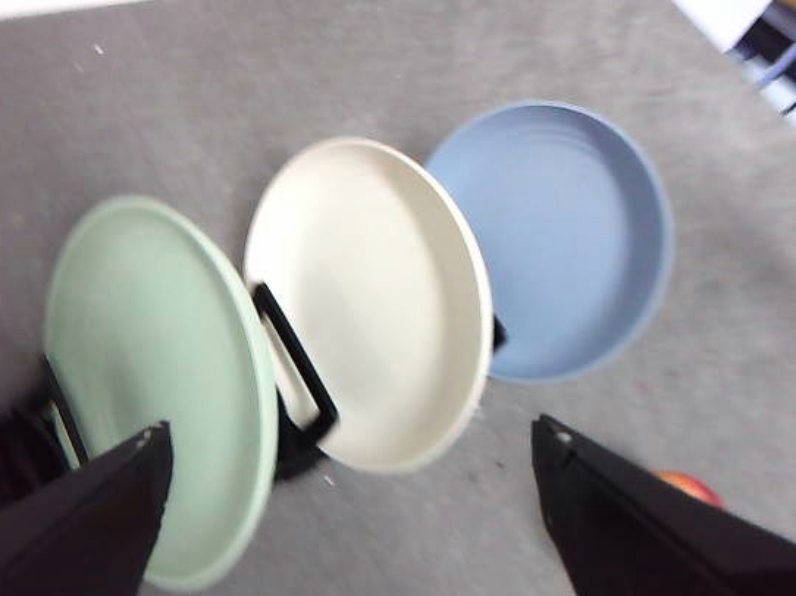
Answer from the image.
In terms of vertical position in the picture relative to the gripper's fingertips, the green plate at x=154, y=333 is further up.
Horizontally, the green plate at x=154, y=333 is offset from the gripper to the left.
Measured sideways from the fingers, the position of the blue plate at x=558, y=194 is 15 centimetres right.
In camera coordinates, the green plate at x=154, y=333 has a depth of 38 centimetres.
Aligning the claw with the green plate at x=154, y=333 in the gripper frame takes 11 centimetres left and 8 centimetres down.
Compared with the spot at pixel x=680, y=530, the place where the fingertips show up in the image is higher.
